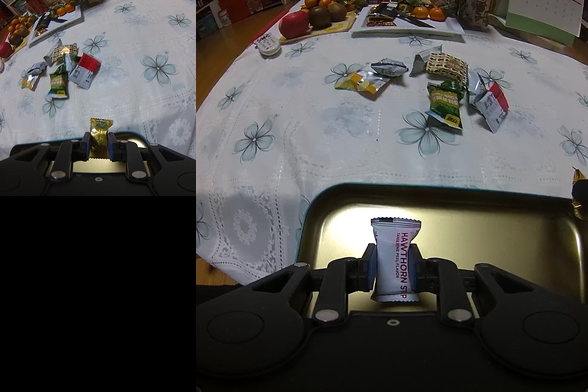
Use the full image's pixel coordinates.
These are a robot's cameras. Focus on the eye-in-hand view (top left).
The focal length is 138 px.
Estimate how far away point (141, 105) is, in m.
0.240
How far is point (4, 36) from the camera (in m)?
1.683
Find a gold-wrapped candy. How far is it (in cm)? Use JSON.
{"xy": [99, 137], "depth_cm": 14.1}
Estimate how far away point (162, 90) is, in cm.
23.5
